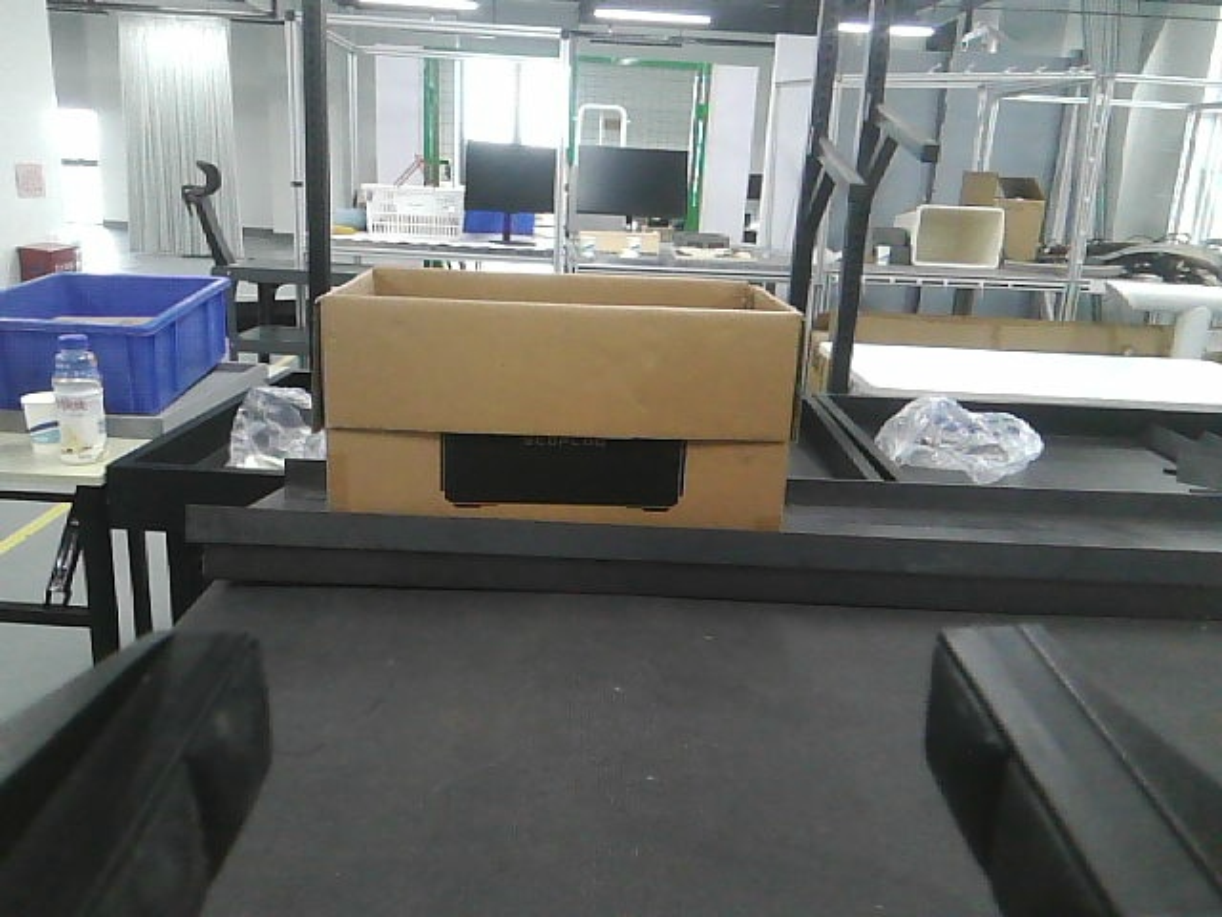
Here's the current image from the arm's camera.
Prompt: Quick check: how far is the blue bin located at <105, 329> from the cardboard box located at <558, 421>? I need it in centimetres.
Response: 91.0

